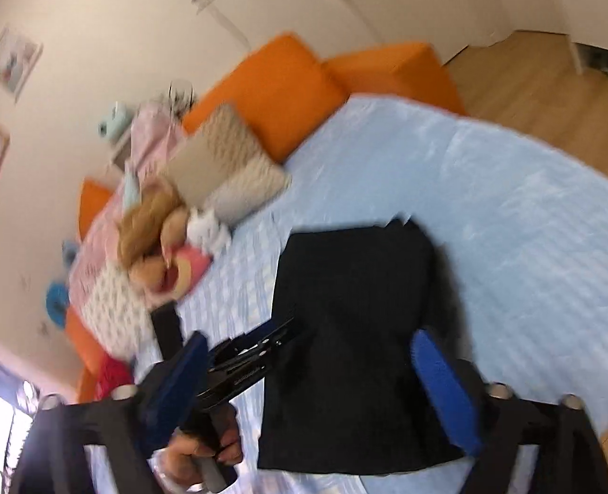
The distance from the camera to the point at (532, 217) comes out to 27 cm.
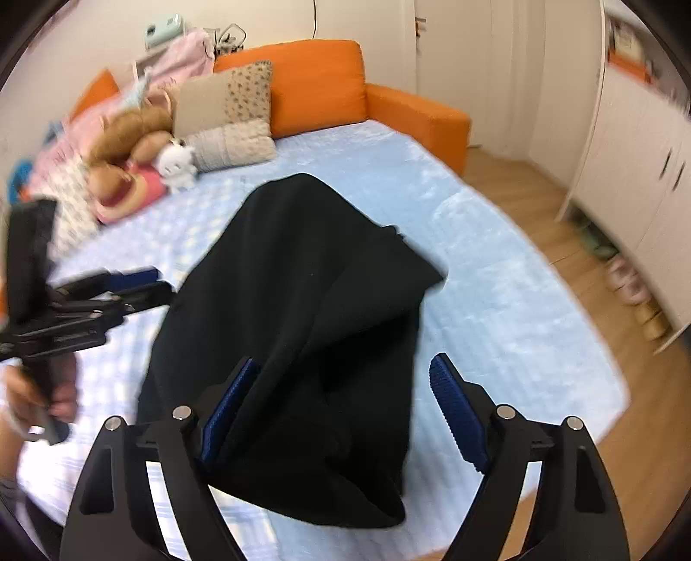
The distance from the camera to the point at (532, 412) comes out to 20 cm.
